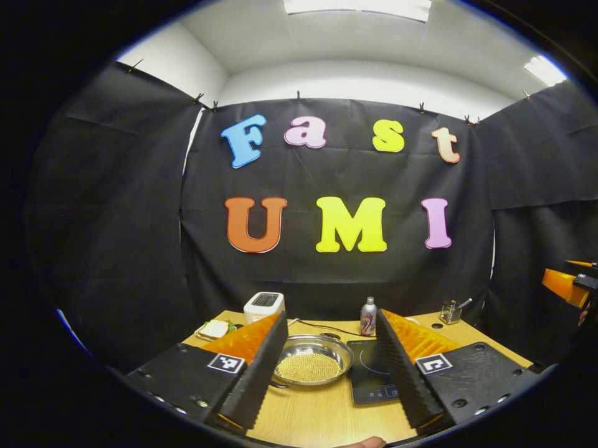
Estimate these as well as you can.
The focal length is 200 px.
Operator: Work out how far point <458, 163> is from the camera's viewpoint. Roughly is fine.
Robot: 82 centimeters.
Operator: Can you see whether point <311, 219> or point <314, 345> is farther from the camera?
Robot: Point <311, 219>.
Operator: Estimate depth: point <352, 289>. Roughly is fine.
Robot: 91 centimeters.
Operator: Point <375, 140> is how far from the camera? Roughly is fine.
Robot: 96 centimeters.
